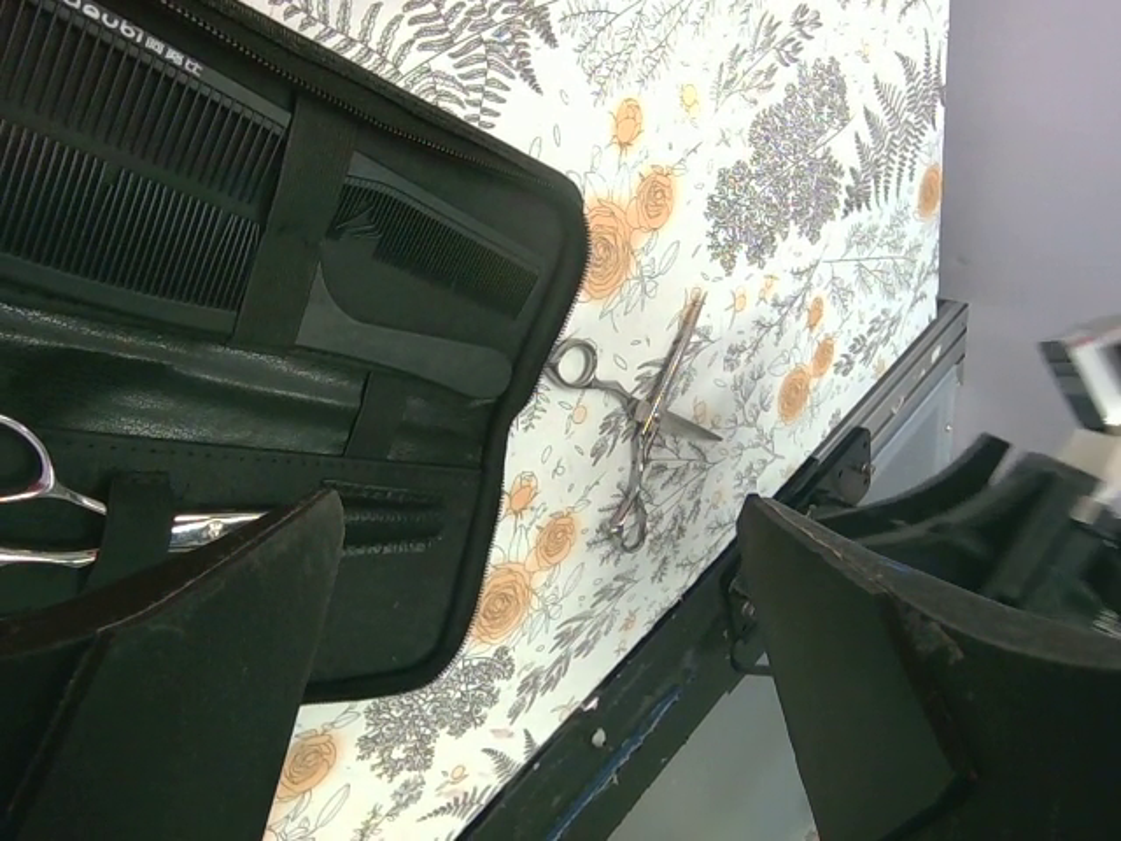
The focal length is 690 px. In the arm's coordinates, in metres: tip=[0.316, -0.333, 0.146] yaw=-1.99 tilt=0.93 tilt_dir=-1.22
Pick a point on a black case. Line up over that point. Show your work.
Black case: pixel (286, 284)
Going straight down, the gripper lands at: (304, 407)
Gap right in the picture: about -0.007 m
Gap up in the picture: about 0.042 m
Picture right, in the arm's axes = (cos(yaw), sin(yaw)) = (cos(-1.99), sin(-1.99)) = (-0.407, -0.913)
Picture up, in the arm's axes = (-sin(yaw), cos(yaw)) = (0.913, -0.407)
Move = gap right * picture right + gap up * picture up = -0.007 * (-0.407, -0.913) + 0.042 * (0.913, -0.407) = (0.041, -0.011) m
New position = tip + move = (0.316, -0.333) + (0.041, -0.011) = (0.357, -0.344) m
Length of the move = sqrt(0.041^2 + (-0.011)^2) = 0.042 m
Lined up before the move (within 0.02 m)? 0.042 >= 0.02, so no
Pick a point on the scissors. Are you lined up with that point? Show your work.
Scissors: pixel (648, 412)
Going straight down, the gripper lands at: (304, 407)
Gap right in the picture: about 0.188 m
Gap up in the picture: about -0.036 m
Picture right, in the arm's axes = (cos(yaw), sin(yaw)) = (cos(-1.99), sin(-1.99)) = (-0.407, -0.913)
Picture up, in the arm's axes = (-sin(yaw), cos(yaw)) = (0.913, -0.407)
Move = gap right * picture right + gap up * picture up = 0.188 * (-0.407, -0.913) + (-0.036) * (0.913, -0.407) = (-0.109, -0.157) m
New position = tip + move = (0.316, -0.333) + (-0.109, -0.157) = (0.207, -0.490) m
Length of the move = sqrt((-0.109)^2 + (-0.157)^2) = 0.191 m
Lined up (within 0.02 m)? 0.191 >= 0.02, so no
